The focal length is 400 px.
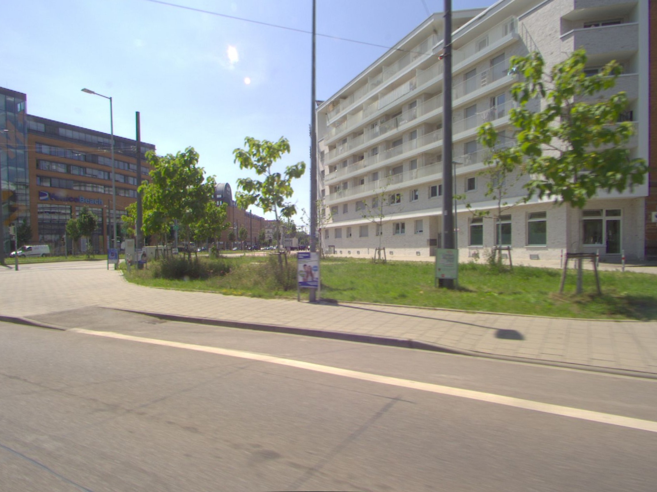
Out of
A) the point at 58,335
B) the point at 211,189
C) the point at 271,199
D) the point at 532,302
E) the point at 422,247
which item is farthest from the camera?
the point at 422,247

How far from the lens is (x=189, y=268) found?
17.4m

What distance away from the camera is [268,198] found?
14.3 m

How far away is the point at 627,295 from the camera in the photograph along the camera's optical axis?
33.3 feet

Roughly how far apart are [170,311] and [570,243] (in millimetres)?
26037

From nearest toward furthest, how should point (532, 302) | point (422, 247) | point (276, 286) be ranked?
1. point (532, 302)
2. point (276, 286)
3. point (422, 247)

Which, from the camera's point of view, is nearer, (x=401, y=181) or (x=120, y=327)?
(x=120, y=327)

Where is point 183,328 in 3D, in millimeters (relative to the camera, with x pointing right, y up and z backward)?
(-3016, -1641, -8214)

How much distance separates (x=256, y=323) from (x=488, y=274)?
11.8 meters

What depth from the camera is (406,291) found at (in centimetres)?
1189

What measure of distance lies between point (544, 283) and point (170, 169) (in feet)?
50.4

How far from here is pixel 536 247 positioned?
2876cm

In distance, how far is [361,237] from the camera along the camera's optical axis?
167 ft

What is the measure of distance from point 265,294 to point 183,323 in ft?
9.68

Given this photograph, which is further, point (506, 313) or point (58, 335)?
point (506, 313)

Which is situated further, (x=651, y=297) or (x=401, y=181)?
(x=401, y=181)

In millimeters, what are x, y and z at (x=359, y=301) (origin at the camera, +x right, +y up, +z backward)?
(796, -1364, -10399)

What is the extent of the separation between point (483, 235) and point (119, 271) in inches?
1047

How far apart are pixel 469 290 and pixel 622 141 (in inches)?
202

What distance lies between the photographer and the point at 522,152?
32.9 ft

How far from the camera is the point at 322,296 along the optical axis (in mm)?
11047

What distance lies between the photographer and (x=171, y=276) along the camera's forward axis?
17322mm

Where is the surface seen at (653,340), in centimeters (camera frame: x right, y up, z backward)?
(502, -141, -645)
